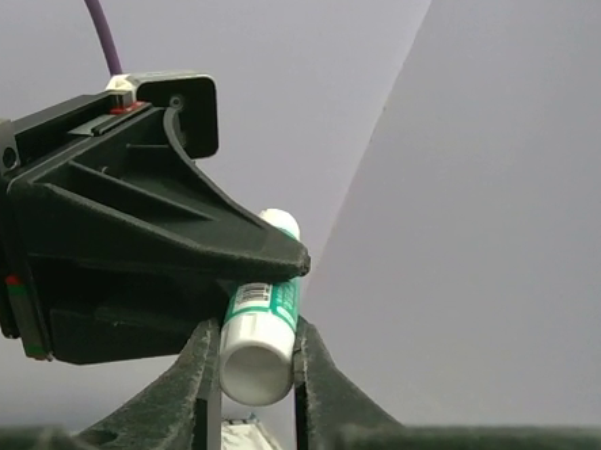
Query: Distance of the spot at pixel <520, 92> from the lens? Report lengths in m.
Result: 0.683 m
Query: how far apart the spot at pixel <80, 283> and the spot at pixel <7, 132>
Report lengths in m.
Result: 0.049 m
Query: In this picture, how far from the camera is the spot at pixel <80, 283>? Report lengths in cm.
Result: 16.5 cm
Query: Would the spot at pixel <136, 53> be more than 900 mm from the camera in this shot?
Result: Nope
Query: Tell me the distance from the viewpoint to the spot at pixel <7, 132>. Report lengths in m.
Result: 0.151 m
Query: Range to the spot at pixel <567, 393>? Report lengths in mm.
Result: 575 mm
